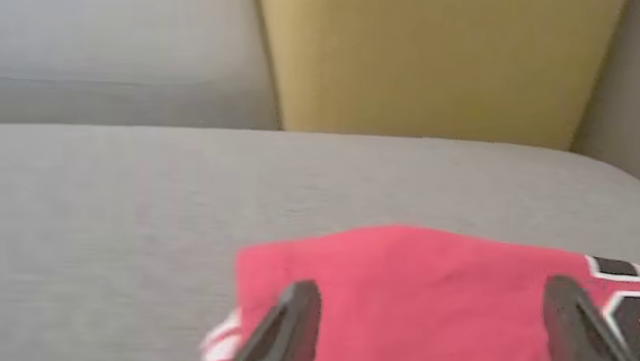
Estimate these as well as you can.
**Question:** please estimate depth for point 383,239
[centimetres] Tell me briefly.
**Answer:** Depth: 20.2 centimeters.

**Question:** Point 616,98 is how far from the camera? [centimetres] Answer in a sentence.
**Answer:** It's 53.2 centimeters away.

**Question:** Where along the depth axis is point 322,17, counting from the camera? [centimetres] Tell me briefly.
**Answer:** Depth: 50.3 centimeters.

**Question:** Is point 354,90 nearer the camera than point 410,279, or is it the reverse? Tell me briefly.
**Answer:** Going with point 410,279.

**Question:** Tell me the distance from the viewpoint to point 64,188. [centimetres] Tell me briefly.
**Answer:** Estimated at 31.1 centimeters.

